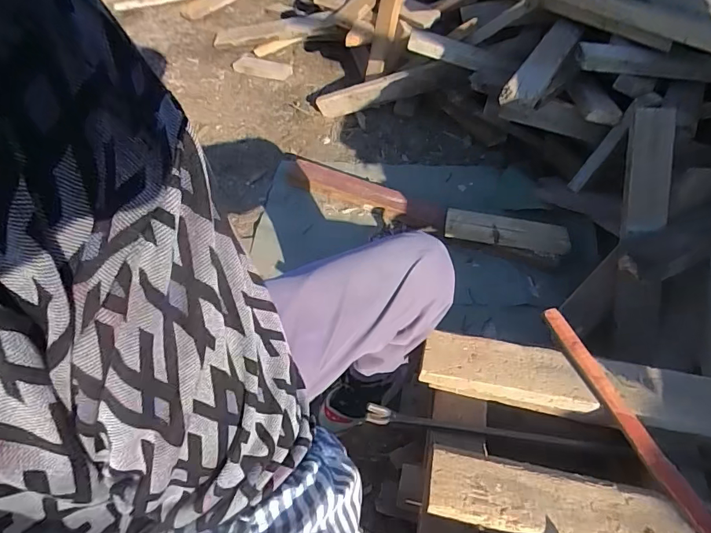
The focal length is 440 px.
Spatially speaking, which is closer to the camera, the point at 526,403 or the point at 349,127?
the point at 526,403

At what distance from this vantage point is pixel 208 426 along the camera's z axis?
7.89 inches

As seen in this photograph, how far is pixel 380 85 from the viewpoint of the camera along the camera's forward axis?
1.471m

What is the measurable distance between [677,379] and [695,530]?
21.4cm

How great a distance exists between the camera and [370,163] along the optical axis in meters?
1.495

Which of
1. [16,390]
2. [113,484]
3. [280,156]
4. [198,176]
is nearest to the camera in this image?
[16,390]

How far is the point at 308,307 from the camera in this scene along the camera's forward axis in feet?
1.800

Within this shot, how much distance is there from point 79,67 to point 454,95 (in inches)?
55.61

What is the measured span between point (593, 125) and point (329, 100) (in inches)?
35.34

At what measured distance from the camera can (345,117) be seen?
5.266ft

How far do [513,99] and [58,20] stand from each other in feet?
3.266

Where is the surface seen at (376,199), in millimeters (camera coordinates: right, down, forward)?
(68, -207, 1325)

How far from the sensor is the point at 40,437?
6.06 inches

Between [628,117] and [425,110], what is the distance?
709mm

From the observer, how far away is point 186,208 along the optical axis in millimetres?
175

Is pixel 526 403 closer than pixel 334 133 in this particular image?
Yes

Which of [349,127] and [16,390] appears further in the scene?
[349,127]

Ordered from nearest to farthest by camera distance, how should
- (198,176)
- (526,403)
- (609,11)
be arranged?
(198,176)
(526,403)
(609,11)

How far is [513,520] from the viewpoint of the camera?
57.3 cm

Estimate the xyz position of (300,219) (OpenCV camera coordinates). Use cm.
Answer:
(-16.4, -14.6, 133.4)

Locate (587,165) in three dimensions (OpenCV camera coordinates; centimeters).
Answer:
(61.5, -27.0, 110.2)

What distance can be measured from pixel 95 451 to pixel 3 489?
28 mm

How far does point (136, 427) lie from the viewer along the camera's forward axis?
17.8 cm
